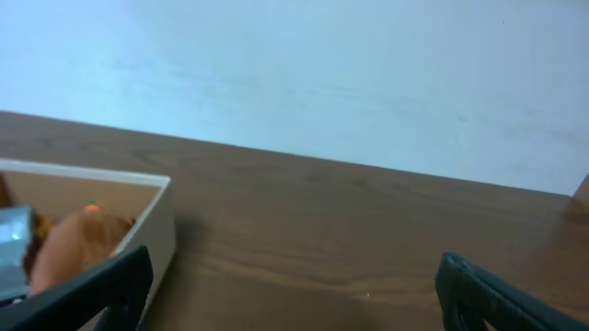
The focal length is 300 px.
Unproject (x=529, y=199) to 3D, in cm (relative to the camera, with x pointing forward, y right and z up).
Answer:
(57.9, 46.6, -6.8)

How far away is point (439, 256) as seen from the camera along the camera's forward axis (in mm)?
408

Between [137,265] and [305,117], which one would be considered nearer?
[137,265]

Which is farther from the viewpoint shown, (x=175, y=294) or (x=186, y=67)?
(x=186, y=67)

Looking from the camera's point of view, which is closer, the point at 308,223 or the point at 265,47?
the point at 308,223

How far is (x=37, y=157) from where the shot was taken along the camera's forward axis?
0.51 meters

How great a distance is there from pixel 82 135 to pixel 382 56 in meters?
0.60

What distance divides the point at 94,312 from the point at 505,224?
58.7 centimetres

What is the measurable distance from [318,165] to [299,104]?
12.7 cm

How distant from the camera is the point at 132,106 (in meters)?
0.62

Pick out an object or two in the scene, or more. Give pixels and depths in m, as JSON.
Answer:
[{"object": "pale wall", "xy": [321, 74], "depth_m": 0.546}]

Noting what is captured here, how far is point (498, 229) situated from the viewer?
479 mm

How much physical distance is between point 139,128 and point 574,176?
0.90 metres

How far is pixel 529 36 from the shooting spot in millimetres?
482

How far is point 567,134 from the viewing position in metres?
0.55

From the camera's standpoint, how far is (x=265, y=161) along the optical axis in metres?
0.59

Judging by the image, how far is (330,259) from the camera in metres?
0.38

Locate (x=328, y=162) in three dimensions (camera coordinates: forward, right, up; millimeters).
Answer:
(618, 75, 4)
